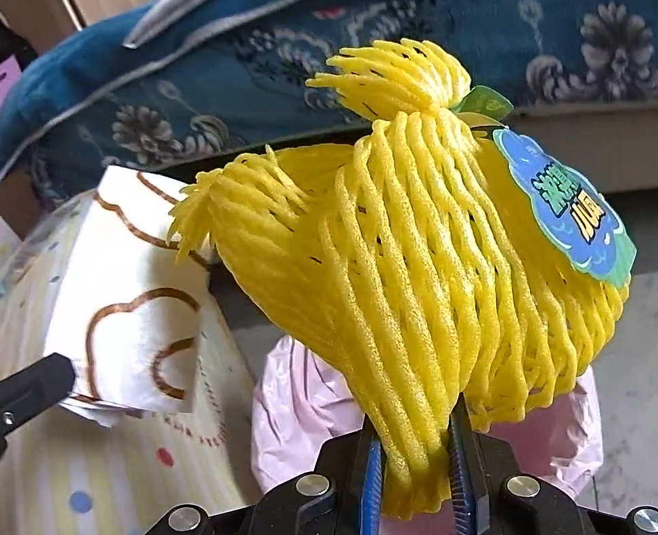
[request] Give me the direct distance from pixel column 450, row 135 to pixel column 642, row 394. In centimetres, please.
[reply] Around 53.7 cm.
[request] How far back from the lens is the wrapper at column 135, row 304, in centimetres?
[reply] Depth: 17.7 cm.
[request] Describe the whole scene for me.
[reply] A black gripper is holding a bunched yellow foam net with a blue and green printed tag on it, above what looks like a pink plastic bag liner. To the left, a white packet with brown curved lines sits on a pale surface with stripes and colored dots. Blue fabric with a floral pattern runs across the back.
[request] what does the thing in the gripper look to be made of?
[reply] stretchy plastic foam mesh
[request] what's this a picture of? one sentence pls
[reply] A robot-style gripper holds yellow foam netting over a pink plastic bag, with a white packet on the left and blue patterned fabric behind.
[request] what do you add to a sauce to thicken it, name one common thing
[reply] Cornstarch
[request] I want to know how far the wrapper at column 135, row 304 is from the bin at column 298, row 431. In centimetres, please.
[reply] Estimated: 22.2 cm.
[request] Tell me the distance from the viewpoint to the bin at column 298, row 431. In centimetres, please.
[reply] It's about 34.9 cm away.
